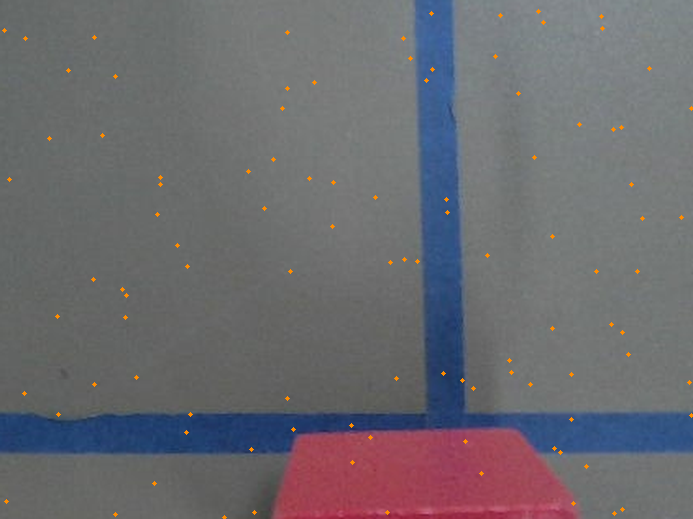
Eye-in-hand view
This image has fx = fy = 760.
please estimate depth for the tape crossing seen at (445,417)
Roughly 19.6 cm
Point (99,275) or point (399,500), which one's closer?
Point (399,500)
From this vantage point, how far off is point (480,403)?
Roughly 19.6 cm
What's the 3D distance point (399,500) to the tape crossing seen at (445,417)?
Roughly 6.6 cm
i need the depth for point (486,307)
Roughly 19.7 cm
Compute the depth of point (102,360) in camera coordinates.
Roughly 19.9 cm
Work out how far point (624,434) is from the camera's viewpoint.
Roughly 19.5 cm
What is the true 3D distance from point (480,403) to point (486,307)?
Roughly 2.4 cm
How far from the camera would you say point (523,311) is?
Roughly 19.7 cm
